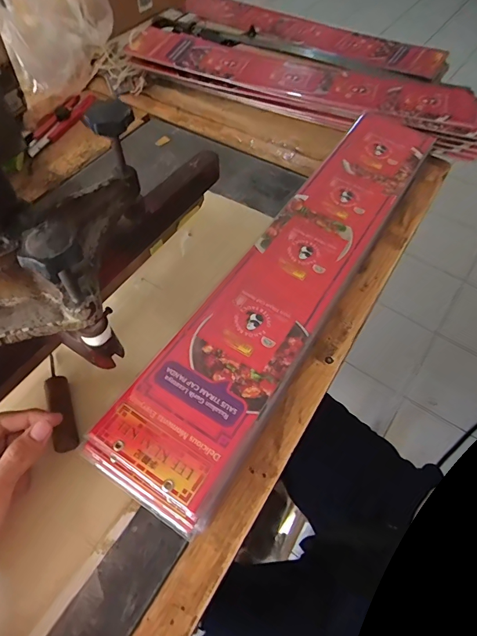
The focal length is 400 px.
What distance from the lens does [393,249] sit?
0.501 meters

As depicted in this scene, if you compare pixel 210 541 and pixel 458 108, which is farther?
pixel 458 108

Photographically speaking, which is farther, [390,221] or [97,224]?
[390,221]

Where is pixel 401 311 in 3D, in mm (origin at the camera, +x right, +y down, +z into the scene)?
(633, -26, 1558)

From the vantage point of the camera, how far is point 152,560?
30.3 cm

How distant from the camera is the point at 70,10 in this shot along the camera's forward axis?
0.658 meters

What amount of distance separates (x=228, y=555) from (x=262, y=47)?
0.822 m

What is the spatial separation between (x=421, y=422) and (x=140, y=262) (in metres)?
1.305

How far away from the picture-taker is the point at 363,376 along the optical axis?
142.5 cm

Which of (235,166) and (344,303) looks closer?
(344,303)

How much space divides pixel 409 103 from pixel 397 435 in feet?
3.781

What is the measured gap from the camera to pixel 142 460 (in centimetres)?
30.9

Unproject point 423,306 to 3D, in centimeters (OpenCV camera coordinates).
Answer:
(73.4, -4.5, 159.0)

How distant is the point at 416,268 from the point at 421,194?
1.227 m

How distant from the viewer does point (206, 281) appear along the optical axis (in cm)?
45.4

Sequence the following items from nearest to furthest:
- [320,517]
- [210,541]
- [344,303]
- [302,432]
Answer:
[210,541] → [302,432] → [344,303] → [320,517]

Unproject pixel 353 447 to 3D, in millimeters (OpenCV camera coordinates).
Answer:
(178, 200, 618)

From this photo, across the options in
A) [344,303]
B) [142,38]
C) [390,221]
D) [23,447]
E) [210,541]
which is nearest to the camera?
[23,447]

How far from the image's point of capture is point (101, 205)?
0.330m

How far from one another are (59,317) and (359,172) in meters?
0.419

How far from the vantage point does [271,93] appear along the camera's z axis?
63.1 cm

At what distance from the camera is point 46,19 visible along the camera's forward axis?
0.592 m

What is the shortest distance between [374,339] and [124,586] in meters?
1.372
